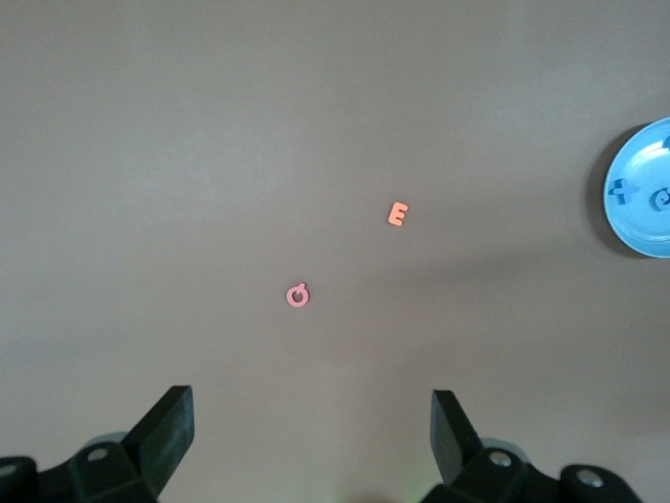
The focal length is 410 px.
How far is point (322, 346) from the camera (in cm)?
64.9
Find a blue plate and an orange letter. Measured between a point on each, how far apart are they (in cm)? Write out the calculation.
Blue plate: pixel (639, 175), depth ≈ 58.4 cm
Orange letter: pixel (396, 215), depth ≈ 60.2 cm
Difference across the image ≈ 35.6 cm
Depth difference = 60.2 - 58.4 = 1.8 cm
Straight-line distance = sqrt(difference across the image^2 + depth difference^2) = sqrt(35.6^2 + 1.8^2) = 35.6 cm
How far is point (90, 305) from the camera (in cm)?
64.7
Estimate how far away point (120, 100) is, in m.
0.590
